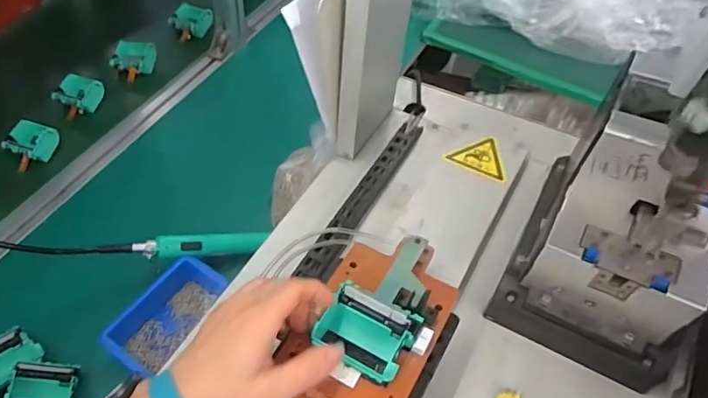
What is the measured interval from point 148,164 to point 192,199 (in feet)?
0.325

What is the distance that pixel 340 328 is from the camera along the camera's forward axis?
41.8cm

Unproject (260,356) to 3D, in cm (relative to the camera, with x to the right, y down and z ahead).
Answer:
(-6.4, 10.6, 32.5)

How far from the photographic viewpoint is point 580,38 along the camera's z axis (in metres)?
1.047

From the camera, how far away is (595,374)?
50.6 centimetres

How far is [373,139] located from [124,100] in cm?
54.1

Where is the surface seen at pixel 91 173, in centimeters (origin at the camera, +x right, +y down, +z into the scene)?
(-42.2, -4.1, 75.6)

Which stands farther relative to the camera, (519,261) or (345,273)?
(519,261)

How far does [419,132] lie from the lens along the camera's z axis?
0.694 meters

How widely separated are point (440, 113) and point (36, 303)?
2.019ft

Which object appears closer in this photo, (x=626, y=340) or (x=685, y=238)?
(x=685, y=238)

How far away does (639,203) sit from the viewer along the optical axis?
1.579 ft

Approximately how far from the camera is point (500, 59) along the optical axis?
109.2cm

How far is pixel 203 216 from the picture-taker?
29.32 inches

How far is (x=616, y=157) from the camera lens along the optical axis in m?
0.463

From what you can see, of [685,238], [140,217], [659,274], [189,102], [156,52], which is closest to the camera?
[685,238]

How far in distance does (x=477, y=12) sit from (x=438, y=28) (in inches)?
3.11

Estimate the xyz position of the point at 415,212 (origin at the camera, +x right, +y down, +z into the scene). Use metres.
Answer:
(0.065, 0.017, 0.583)

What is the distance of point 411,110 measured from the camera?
731mm

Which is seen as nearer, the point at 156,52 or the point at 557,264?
the point at 557,264

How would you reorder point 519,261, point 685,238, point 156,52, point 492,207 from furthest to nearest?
point 156,52
point 492,207
point 519,261
point 685,238

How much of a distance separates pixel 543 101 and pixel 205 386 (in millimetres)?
956

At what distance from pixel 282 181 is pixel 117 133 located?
33.0 cm
